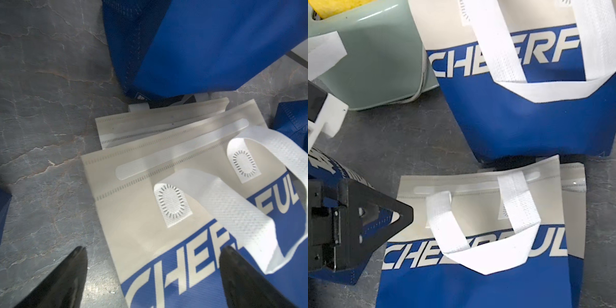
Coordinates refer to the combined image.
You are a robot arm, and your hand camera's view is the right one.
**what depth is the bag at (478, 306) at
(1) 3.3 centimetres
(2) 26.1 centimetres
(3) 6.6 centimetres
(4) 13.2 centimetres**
2

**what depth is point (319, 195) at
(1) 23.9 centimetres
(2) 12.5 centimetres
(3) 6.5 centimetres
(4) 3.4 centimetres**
1

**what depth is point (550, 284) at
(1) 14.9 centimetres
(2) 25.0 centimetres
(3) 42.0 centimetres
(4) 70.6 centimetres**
2

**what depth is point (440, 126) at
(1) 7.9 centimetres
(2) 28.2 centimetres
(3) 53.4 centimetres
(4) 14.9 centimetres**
3

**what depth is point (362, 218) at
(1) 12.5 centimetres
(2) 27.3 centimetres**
2

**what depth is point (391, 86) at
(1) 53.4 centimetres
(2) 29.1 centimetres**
1

